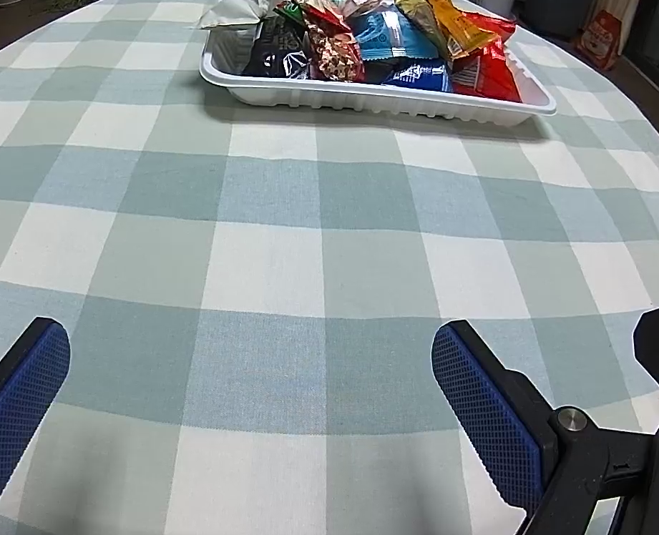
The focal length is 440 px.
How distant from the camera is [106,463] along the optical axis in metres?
0.138

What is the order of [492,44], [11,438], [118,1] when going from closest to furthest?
[11,438]
[492,44]
[118,1]

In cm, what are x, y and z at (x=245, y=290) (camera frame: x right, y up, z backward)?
(-3.8, -1.0, -19.9)

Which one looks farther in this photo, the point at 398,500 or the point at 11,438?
the point at 398,500

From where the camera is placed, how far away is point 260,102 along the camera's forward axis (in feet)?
0.929

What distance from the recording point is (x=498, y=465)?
3.26 inches

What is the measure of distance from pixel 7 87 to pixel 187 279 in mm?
261

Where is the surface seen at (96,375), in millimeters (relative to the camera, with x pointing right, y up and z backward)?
(-92, -47, -159)

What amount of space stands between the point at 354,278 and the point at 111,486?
14.0cm

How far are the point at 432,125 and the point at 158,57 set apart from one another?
231mm

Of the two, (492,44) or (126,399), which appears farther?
(492,44)

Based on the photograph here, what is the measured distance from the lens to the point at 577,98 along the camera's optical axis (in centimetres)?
38.4

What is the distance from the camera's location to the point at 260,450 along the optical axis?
0.508 feet

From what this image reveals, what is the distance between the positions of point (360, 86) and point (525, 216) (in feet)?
0.445

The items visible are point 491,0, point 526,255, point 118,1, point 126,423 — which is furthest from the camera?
point 491,0

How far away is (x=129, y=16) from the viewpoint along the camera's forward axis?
37.2cm

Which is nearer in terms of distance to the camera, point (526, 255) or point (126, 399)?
point (126, 399)

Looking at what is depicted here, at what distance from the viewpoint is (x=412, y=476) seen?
0.513ft

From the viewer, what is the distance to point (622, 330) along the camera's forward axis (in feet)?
0.699

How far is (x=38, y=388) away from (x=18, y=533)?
0.086 m

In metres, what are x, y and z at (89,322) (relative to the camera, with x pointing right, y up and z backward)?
(-0.102, -0.027, -0.172)

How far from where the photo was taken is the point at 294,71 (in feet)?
0.923

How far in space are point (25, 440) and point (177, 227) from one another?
0.153 meters
